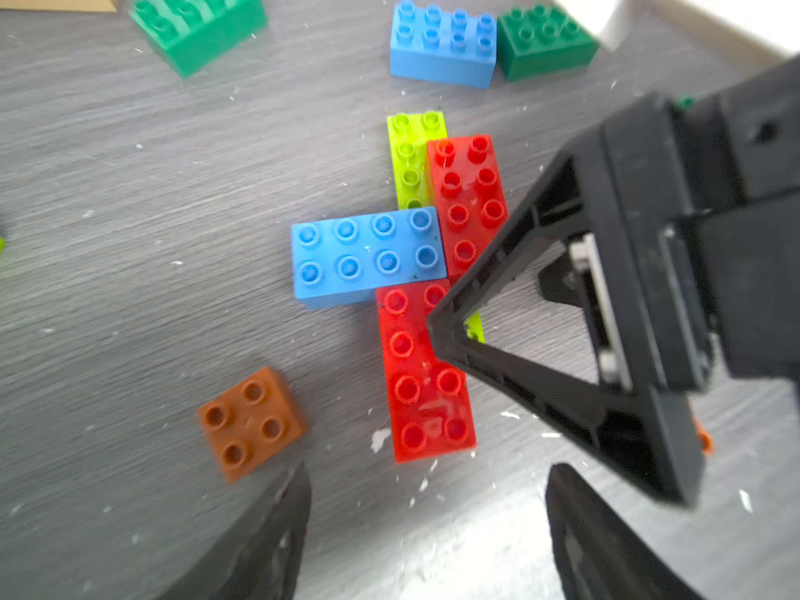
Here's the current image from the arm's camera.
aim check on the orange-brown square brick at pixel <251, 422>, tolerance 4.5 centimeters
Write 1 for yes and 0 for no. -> 0
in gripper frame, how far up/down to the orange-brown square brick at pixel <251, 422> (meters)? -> down: 0.020 meters
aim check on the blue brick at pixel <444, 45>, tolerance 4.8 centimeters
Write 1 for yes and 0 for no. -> 0
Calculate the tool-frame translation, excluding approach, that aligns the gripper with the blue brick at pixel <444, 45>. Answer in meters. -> right: 0.014 meters; up: 0.120 meters
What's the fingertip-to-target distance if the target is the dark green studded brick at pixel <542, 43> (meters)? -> roughly 0.244 meters
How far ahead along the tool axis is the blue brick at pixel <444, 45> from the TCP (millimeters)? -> roughly 182 millimeters
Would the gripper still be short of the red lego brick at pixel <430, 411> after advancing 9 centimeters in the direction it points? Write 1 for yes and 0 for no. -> 0
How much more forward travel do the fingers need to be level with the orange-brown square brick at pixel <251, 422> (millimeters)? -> roughly 41 millimeters
